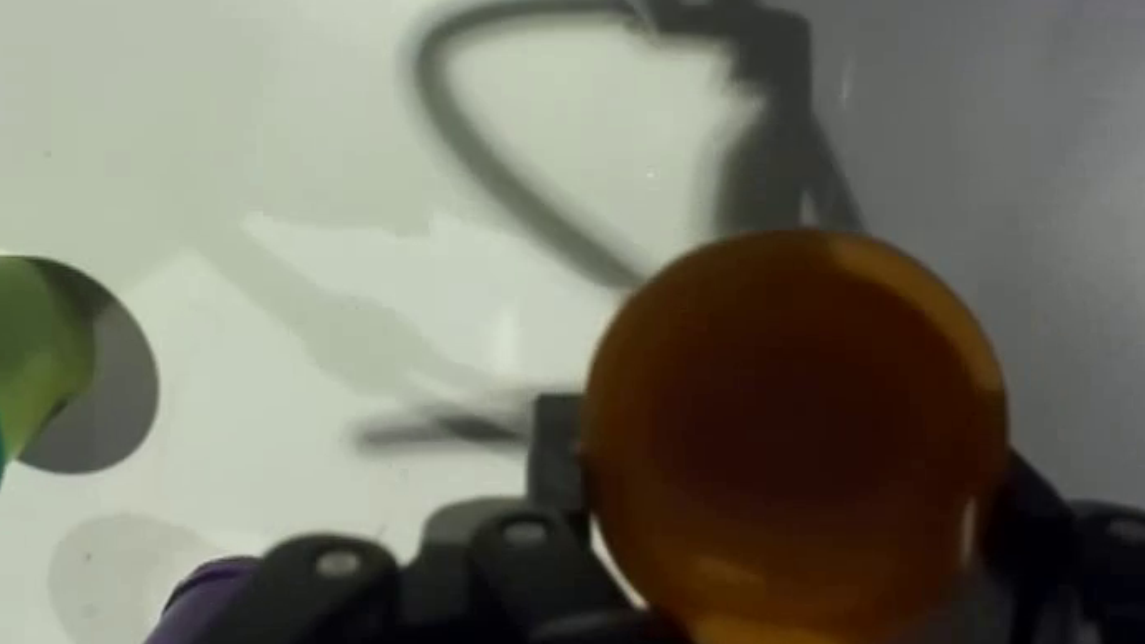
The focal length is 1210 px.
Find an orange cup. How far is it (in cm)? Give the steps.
Location: (793, 363)
Edges: (626, 298), (955, 578)
Span in pixels = √((955 - 626)² + (578 - 298)²) = 432 px
True span ≈ 5.1 cm
Distance = focal length · true span / span in pixels = 1210 · 5.1 / 432 = 14.3 cm
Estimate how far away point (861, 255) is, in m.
0.142
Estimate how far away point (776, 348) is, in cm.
14.4
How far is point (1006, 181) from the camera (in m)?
0.230
